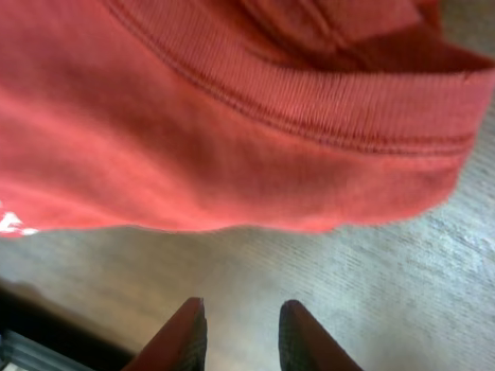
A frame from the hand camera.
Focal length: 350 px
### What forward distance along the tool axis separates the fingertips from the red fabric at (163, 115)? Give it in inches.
1.9 in in the pointing direction.

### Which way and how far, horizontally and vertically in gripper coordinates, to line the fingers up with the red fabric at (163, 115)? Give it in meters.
You'd move 0.028 m left and 0.045 m up.

